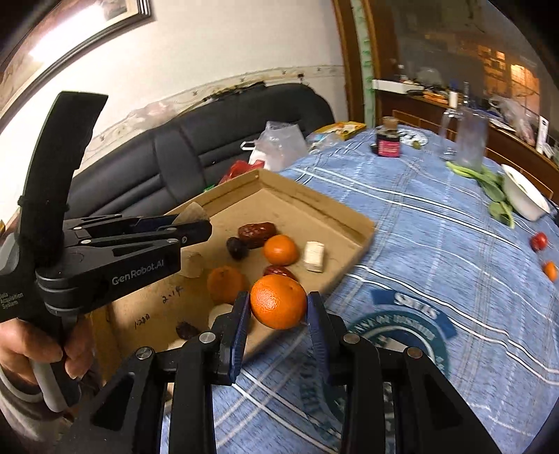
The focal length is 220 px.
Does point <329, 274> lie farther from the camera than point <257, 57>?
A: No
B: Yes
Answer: A
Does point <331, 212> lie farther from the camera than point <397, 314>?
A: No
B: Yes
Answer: B
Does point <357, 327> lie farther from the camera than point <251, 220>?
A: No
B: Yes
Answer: A
